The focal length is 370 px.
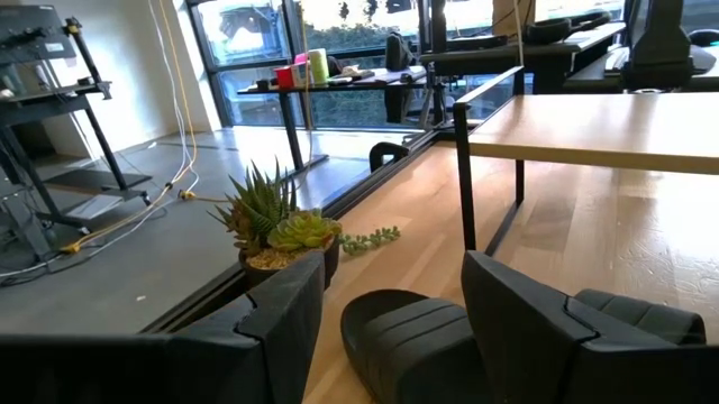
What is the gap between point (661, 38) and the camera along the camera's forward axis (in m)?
0.569

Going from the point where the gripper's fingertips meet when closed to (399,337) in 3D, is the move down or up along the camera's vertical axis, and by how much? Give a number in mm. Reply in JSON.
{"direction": "down", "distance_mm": 68}

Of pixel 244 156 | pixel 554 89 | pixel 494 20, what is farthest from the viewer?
pixel 244 156

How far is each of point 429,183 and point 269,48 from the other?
4601mm

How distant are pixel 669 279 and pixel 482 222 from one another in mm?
185

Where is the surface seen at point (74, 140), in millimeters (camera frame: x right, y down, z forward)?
(-3630, -817, 4520)

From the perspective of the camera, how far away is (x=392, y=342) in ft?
0.778

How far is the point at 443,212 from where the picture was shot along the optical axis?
495mm

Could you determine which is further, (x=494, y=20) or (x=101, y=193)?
(x=101, y=193)

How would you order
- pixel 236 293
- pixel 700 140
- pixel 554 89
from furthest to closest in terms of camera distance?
pixel 554 89
pixel 236 293
pixel 700 140

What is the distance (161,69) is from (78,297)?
3677 mm

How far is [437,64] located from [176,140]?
4.805m

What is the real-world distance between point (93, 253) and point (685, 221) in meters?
3.015

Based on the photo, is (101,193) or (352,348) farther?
(101,193)

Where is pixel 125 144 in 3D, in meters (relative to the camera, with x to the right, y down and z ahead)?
(-2.983, -0.772, 4.517)

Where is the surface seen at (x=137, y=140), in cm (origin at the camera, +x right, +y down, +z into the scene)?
(-289.4, -83.3, 462.6)

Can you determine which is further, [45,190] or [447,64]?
[45,190]

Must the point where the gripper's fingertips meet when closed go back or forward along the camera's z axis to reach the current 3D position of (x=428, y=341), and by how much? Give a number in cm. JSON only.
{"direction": "forward", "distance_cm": 12.0}

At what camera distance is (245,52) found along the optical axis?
472.3cm

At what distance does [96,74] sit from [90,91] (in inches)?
6.80

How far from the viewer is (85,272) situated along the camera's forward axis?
222.7 centimetres

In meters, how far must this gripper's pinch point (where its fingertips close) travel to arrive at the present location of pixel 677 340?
0.192

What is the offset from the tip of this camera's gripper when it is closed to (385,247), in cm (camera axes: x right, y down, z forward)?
(1.8, 3.1, 32.7)

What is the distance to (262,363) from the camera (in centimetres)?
5.4

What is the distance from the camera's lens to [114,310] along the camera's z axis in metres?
1.840

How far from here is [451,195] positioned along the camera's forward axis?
53.8 cm

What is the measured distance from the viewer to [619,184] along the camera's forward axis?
1.618ft
